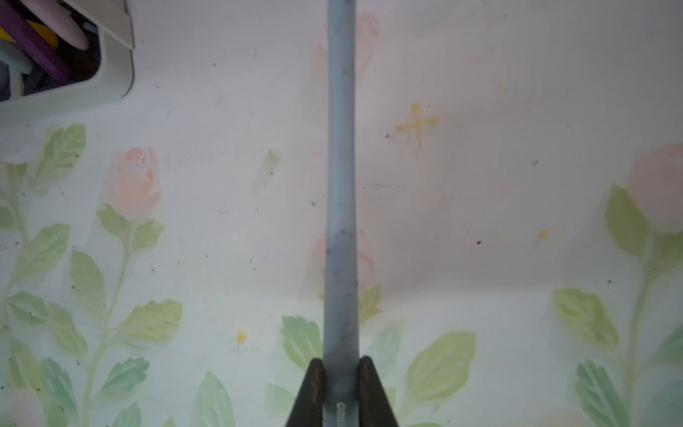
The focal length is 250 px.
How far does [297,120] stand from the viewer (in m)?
0.168

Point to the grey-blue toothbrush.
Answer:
(340, 186)

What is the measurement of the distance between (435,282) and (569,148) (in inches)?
4.27

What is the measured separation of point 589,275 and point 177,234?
0.873 ft

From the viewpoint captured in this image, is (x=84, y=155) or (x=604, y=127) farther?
(x=84, y=155)

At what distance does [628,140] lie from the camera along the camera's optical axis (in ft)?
0.488

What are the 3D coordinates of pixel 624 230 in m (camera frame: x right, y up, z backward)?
(0.165, -0.009, -0.147)

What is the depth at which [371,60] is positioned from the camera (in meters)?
0.165

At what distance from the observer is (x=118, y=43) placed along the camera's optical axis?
171 millimetres

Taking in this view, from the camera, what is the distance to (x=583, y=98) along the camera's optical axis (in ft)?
0.498

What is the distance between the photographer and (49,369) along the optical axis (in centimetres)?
18.2

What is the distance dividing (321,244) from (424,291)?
0.235 ft

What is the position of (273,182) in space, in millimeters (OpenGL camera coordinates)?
(-46, 19, -169)

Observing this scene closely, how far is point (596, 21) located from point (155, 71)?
11.15 inches

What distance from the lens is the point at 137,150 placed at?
179 mm

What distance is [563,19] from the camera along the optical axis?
0.507 feet
